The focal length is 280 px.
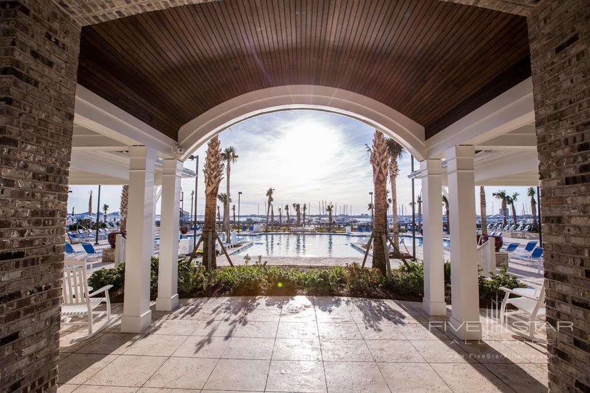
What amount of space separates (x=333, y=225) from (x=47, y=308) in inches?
1721

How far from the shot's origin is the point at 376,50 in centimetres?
410

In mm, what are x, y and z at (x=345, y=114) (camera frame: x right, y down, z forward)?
(1178, -1890, 6410)

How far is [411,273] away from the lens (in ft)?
25.7

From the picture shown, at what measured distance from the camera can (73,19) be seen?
2430mm

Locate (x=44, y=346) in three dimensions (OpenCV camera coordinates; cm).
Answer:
(-193, 116, 214)

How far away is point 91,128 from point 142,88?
1.03 m

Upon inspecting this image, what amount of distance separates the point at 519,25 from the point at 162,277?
7.09 m

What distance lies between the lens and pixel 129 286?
4.94 m

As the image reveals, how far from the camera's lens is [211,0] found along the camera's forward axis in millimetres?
2453

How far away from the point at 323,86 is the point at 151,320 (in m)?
5.85

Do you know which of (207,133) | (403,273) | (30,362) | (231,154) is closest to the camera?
(30,362)

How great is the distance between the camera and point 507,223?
48.0m

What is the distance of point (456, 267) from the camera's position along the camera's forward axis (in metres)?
4.87

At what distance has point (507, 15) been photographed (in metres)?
2.85

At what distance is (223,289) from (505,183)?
1059 cm

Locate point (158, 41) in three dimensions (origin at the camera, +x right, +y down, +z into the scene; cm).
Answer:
(-183, -207, 370)

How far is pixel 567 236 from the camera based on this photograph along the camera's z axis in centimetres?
204

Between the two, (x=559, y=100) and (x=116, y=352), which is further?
(x=116, y=352)

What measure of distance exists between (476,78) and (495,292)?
5.32m

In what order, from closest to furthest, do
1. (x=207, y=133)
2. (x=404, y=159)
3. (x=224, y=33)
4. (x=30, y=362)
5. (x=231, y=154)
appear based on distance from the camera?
(x=30, y=362), (x=224, y=33), (x=207, y=133), (x=404, y=159), (x=231, y=154)

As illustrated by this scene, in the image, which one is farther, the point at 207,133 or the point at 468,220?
the point at 207,133

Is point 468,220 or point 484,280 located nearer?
point 468,220
